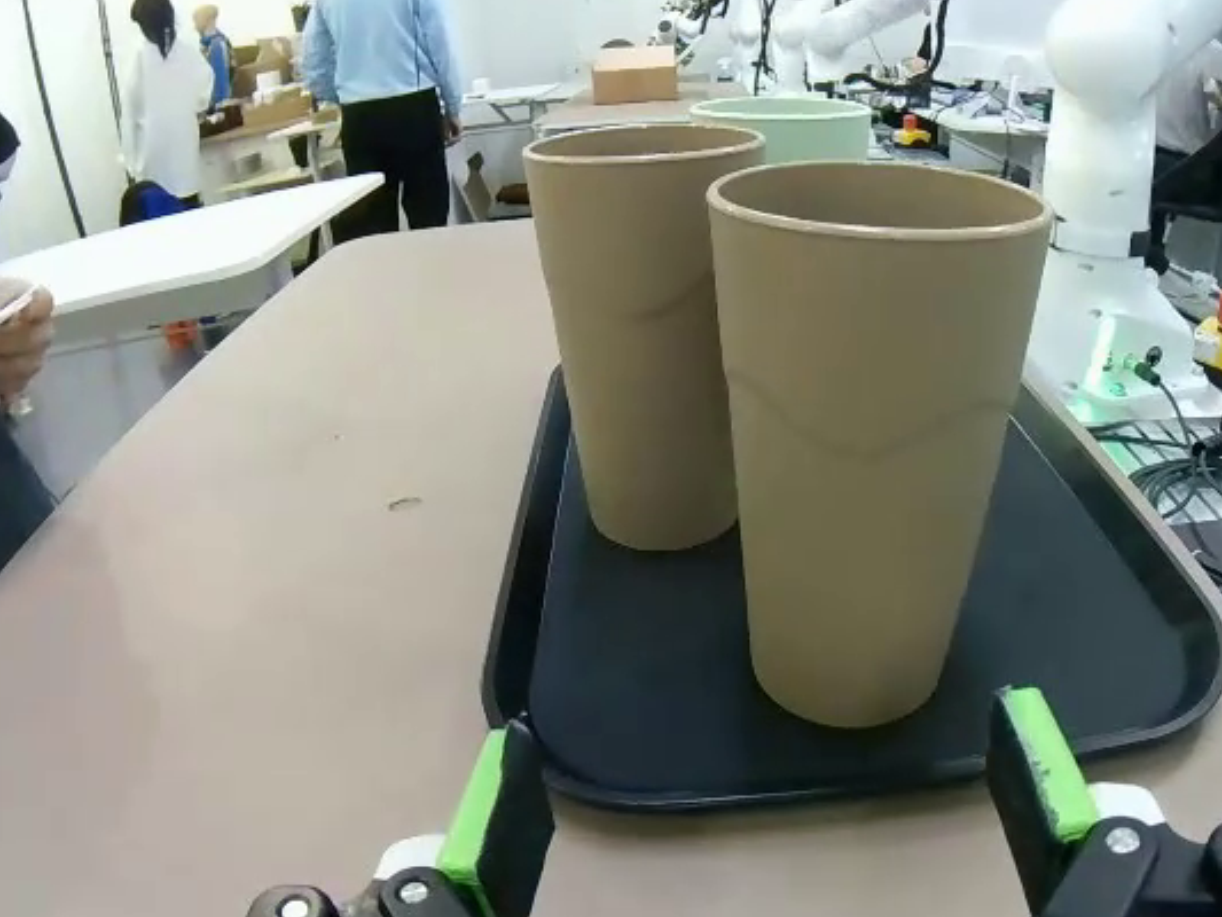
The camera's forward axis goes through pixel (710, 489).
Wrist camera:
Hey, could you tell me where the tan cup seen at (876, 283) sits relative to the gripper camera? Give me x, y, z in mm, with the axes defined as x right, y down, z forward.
(35, -41, 166)

